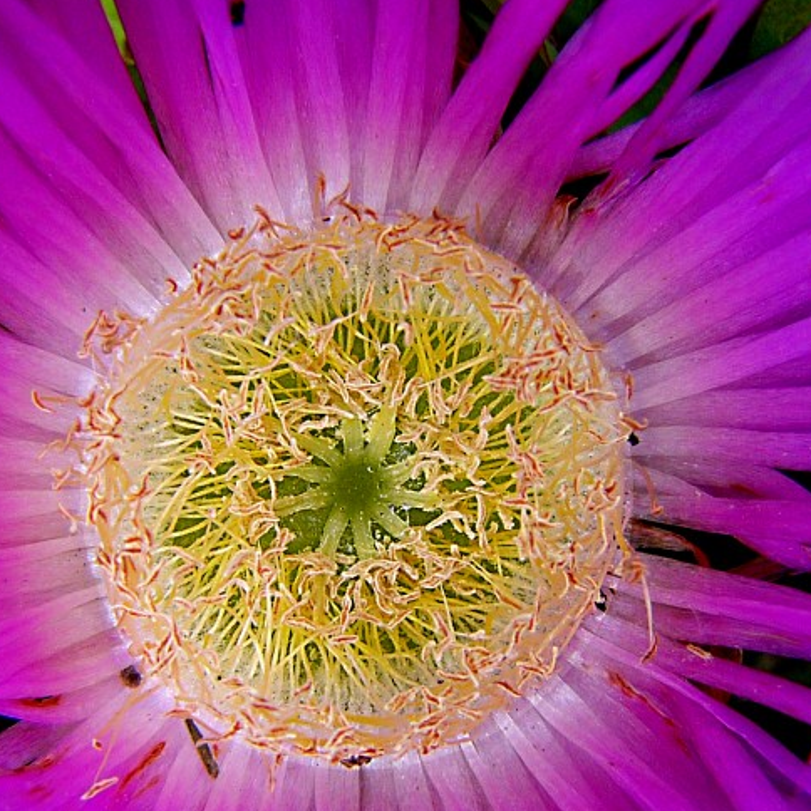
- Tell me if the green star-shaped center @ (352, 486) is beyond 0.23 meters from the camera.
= No.
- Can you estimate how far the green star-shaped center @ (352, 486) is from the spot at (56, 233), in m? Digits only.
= 0.021
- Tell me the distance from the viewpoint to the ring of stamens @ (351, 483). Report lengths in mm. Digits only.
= 105
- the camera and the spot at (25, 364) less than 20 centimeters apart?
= Yes.
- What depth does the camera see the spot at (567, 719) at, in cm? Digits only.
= 10.2
